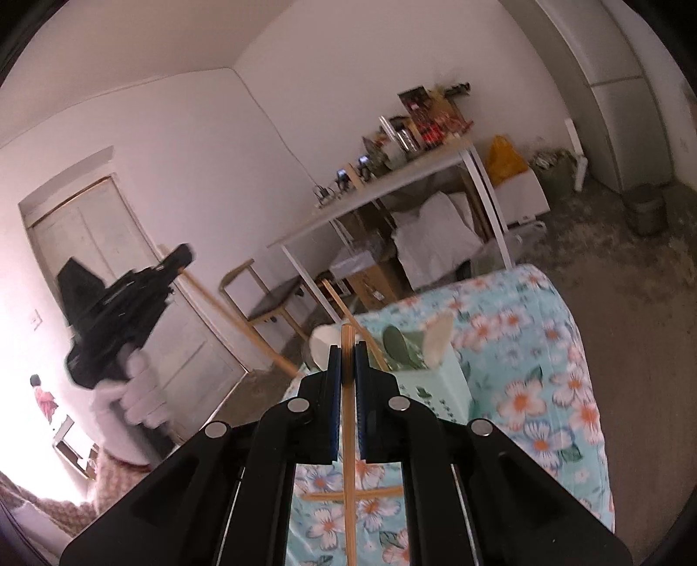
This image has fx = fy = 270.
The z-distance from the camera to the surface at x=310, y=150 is 2.45 m.
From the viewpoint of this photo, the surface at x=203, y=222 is 1.79 m away.
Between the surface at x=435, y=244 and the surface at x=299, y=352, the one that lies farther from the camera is the surface at x=299, y=352.
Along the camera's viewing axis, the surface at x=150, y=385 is 0.20 m out.
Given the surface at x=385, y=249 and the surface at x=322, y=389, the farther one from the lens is the surface at x=385, y=249.
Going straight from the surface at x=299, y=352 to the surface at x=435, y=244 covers 1.16 m.
